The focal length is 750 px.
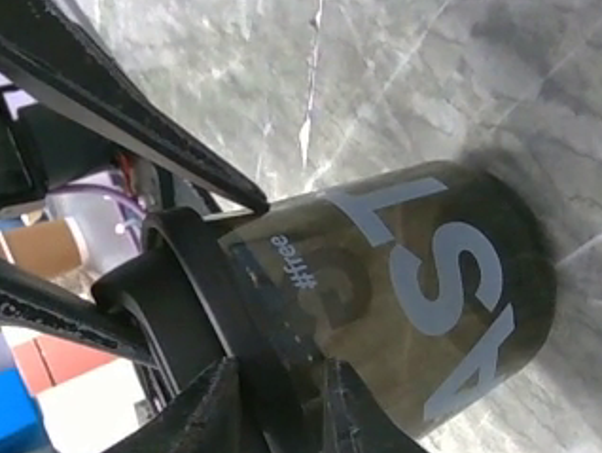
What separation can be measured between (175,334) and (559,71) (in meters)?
0.108

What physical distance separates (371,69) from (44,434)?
256.2 cm

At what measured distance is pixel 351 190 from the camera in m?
0.190

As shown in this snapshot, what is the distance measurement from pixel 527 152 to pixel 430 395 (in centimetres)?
7.0

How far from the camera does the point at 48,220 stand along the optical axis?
99.3 centimetres

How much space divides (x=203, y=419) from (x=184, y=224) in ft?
0.209

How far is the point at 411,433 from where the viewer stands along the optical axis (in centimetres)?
17.4

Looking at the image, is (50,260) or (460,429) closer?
(460,429)

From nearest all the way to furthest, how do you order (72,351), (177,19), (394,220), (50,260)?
1. (394,220)
2. (177,19)
3. (72,351)
4. (50,260)

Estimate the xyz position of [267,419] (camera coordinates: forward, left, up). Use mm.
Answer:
(148, 7, -39)

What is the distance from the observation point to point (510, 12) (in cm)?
18.7

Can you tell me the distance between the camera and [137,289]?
162 mm

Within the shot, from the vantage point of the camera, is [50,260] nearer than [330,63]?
No

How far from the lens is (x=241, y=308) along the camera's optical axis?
0.152 m

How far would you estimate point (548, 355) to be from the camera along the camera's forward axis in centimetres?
21.7

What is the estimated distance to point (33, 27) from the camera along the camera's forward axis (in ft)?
0.505

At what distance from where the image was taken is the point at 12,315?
161mm

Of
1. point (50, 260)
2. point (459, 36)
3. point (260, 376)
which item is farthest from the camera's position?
point (50, 260)

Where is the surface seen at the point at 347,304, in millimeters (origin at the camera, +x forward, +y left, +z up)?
(162, -10, -17)

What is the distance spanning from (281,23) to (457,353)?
0.167 metres

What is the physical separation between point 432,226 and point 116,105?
79mm

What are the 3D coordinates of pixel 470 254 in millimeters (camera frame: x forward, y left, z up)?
(183, -42, -7)

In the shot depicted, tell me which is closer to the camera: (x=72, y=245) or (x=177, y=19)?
(x=177, y=19)
